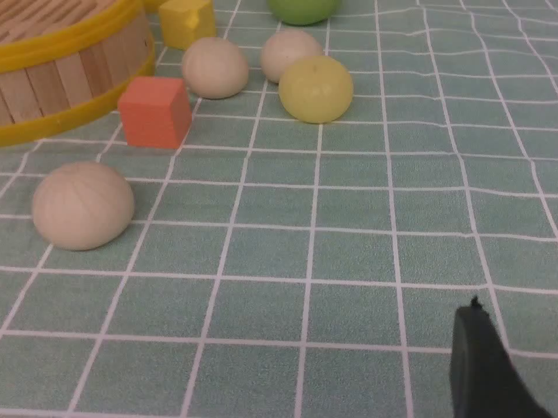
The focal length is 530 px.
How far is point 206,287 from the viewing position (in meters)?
0.283

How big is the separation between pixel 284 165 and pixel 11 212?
0.556ft

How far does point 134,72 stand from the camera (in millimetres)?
427

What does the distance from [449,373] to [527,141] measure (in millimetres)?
209

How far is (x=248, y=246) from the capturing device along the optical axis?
30.4 cm

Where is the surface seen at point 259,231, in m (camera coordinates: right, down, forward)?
(-0.011, 0.014, 0.313)

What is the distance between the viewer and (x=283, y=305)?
0.271 meters

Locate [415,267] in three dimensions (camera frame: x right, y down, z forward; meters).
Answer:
(0.075, 0.032, 0.285)

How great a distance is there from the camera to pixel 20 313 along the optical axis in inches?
10.93

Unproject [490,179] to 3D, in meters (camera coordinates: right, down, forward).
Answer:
(0.139, -0.019, 0.338)

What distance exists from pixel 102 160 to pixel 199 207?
0.087 meters

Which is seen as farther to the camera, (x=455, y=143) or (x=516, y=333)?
(x=455, y=143)

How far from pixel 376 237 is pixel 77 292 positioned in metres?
0.165

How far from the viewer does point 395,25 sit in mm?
518

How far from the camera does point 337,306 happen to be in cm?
26.8

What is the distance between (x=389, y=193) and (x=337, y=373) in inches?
5.27

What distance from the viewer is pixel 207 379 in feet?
0.794

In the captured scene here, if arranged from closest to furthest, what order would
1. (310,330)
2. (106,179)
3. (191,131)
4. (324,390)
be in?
(324,390)
(310,330)
(106,179)
(191,131)

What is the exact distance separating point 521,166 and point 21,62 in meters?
0.334

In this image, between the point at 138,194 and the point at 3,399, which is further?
the point at 138,194

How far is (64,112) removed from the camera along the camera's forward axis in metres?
0.391

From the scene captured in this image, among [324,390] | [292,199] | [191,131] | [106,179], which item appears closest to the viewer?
[324,390]

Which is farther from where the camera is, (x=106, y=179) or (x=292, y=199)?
(x=292, y=199)
